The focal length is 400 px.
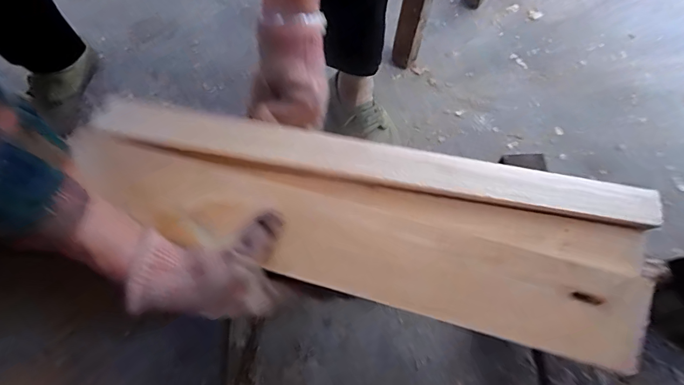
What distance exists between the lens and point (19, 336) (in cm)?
60.7

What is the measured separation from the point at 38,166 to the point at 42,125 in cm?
3.2

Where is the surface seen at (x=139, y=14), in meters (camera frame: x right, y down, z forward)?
(-0.419, -0.368, 0.832)

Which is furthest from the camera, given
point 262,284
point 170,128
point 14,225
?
point 170,128

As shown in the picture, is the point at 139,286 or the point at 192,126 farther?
the point at 192,126

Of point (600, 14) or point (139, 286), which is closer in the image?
point (139, 286)

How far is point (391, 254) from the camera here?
1.076 feet

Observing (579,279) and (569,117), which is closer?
(579,279)

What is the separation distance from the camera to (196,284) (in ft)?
0.993

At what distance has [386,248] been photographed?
330 mm

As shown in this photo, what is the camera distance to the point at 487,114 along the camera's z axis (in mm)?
733

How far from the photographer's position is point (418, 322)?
0.606 meters

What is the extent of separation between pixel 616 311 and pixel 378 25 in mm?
445

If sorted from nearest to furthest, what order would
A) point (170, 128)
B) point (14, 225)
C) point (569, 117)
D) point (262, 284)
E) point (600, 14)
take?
point (14, 225) < point (262, 284) < point (170, 128) < point (569, 117) < point (600, 14)

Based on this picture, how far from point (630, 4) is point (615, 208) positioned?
0.745 meters

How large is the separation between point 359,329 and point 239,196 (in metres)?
0.339

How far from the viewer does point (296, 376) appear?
58.1 centimetres

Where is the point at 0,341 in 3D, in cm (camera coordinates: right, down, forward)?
(-51.0, 22.2, 60.2)

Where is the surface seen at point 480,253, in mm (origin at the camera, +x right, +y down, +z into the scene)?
(111, 48, 321)

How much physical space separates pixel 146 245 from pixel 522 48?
0.758 meters

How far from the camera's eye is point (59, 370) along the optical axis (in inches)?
23.52

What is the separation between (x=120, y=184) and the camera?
1.089 feet

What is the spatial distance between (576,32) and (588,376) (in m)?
0.653
